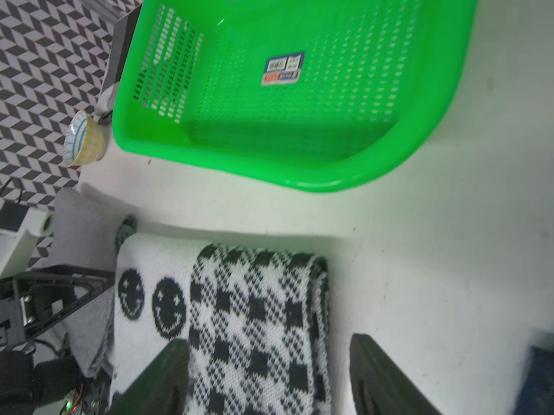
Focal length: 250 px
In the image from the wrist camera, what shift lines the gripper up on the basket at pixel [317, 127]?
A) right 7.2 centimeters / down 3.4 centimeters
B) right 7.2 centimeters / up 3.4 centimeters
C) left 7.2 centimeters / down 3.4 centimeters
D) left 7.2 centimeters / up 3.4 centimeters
B
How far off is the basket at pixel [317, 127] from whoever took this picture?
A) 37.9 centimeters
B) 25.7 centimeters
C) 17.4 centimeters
B
